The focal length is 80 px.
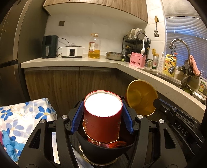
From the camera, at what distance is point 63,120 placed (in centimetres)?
6.6

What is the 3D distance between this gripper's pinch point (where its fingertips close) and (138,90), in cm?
8.9

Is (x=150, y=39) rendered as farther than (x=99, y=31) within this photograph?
No

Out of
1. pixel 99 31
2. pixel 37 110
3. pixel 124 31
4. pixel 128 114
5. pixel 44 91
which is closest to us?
pixel 128 114

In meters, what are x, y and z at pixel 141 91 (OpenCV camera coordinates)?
(0.086, 0.021, 0.162)

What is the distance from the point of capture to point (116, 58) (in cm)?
104.6

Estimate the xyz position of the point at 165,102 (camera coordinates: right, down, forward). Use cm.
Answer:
(12.4, 4.0, 11.4)

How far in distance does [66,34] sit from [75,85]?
2.758ft

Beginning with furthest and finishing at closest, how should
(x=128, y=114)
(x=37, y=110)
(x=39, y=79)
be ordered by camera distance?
1. (x=39, y=79)
2. (x=37, y=110)
3. (x=128, y=114)

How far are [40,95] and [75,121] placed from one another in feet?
2.742

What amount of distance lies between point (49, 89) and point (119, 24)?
4.647ft

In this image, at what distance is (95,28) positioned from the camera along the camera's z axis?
1.030m

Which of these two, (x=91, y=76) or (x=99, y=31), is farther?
(x=99, y=31)

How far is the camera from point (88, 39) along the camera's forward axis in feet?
3.504

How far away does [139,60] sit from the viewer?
2.173 ft

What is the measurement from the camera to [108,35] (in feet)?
3.691

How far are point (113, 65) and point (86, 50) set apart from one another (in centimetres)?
63.0

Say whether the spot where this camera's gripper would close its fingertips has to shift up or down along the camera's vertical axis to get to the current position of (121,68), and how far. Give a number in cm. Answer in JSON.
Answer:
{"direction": "up", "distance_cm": 14.9}

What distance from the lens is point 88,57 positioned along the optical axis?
100.8cm

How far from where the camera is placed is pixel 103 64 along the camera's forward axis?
2.266ft

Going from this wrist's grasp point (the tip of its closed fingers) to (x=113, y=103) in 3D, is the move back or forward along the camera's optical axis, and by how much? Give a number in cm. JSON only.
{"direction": "back", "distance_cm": 3.1}

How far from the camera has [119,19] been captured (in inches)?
39.81

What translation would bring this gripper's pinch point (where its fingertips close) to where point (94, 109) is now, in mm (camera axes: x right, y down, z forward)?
(-9, -3, -43)

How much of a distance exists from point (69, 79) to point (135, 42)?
44.59 inches

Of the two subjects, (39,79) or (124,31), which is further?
(124,31)

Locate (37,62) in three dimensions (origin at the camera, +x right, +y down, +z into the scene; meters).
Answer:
(-0.584, -0.175, 0.509)

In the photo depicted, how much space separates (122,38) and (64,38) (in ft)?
3.106
